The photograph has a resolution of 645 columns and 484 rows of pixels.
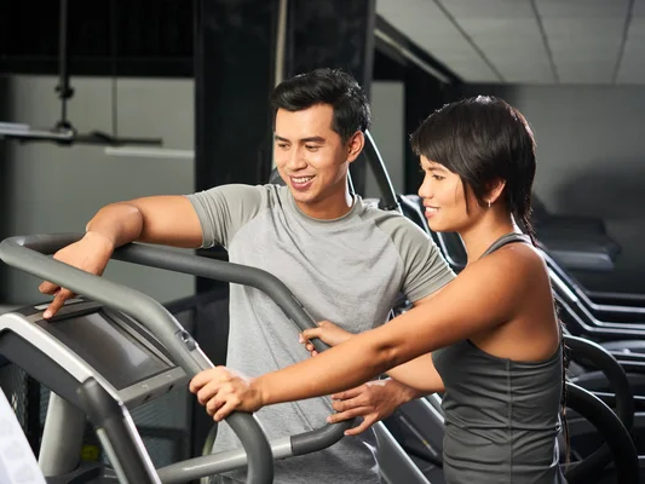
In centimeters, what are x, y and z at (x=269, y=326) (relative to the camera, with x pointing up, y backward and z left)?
(-15, -178, 9)

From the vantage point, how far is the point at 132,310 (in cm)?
143

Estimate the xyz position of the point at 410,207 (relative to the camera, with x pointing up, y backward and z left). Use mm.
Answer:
(122, -3615, -313)

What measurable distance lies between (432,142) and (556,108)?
756 cm

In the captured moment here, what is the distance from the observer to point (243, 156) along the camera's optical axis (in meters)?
4.13

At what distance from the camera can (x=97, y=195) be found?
37.2 feet

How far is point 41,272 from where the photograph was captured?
1.50m

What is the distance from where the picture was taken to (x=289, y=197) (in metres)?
1.89

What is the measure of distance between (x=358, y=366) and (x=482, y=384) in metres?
0.22

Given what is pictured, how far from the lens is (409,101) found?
9.92 metres

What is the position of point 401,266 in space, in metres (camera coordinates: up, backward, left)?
(-0.04, -1.81, -0.14)

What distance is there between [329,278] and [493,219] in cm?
34

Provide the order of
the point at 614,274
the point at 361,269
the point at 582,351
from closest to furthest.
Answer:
1. the point at 361,269
2. the point at 582,351
3. the point at 614,274

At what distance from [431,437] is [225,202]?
1698mm

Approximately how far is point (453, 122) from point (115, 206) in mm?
590

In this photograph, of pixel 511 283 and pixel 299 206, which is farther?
pixel 299 206

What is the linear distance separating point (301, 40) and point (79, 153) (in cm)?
784

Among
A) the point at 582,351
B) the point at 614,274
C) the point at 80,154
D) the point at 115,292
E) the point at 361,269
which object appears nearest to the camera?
the point at 115,292

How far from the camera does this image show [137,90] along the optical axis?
11.1m

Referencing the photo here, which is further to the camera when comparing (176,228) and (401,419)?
(401,419)

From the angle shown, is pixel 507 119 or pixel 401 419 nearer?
pixel 507 119

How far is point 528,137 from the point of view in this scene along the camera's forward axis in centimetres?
156

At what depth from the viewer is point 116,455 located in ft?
4.30
